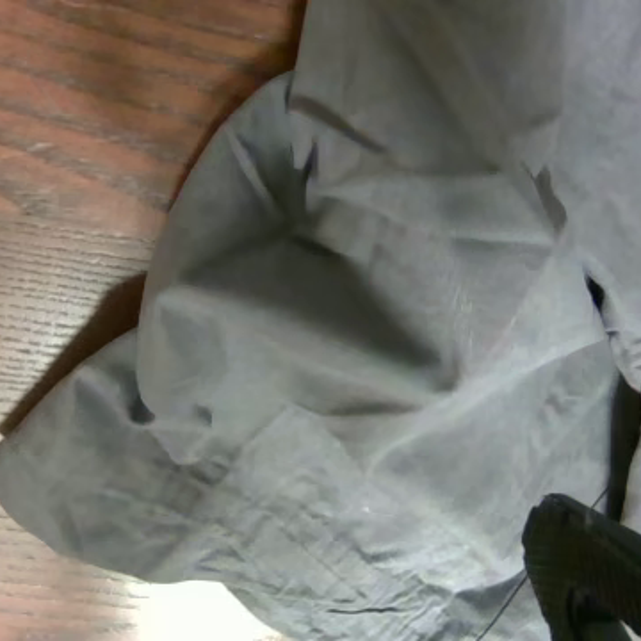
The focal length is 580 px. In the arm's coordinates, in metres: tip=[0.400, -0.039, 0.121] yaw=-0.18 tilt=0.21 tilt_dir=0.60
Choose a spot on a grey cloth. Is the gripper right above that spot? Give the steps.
Grey cloth: pixel (303, 447)
Going straight down, the gripper lands at: (209, 324)
Offset right in the image ≈ 0.036 m
Offset up in the image ≈ -0.054 m
Image right, in the arm's axes = (cos(yaw), sin(yaw)) = (cos(-0.18), sin(-0.18)) = (0.984, -0.179)
Image up, in the arm's axes = (-sin(yaw), cos(yaw)) = (0.179, 0.984)
Move = offset right * image right + offset up * image up = 0.036 * (0.984, -0.179) + (-0.054) * (0.179, 0.984) = (0.026, -0.060) m
Goal = tip + move = (0.400, -0.039) + (0.026, -0.060) = (0.426, -0.099) m
Length of the move = sqrt(0.026^2 + (-0.060)^2) = 0.065 m
Lined up (within 0.02 m)? 0.065 >= 0.02, so no
